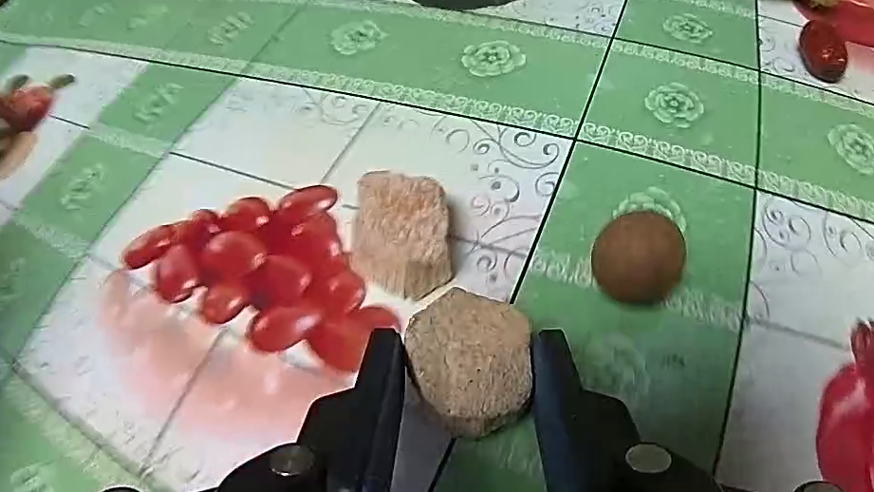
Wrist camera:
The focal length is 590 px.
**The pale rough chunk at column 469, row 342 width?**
Maybe 3 centimeters.

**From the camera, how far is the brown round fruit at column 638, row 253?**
Estimated at 13 centimeters.

